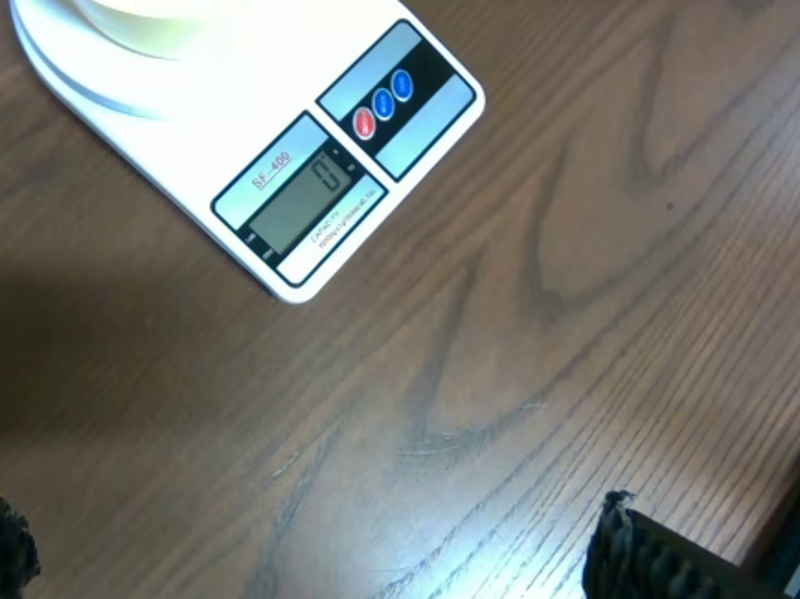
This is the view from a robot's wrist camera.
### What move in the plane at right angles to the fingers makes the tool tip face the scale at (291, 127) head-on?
Correction is 1.0 centimetres left and 3.5 centimetres up.

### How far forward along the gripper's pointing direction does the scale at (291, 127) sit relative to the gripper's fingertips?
21.9 centimetres along the approach axis.

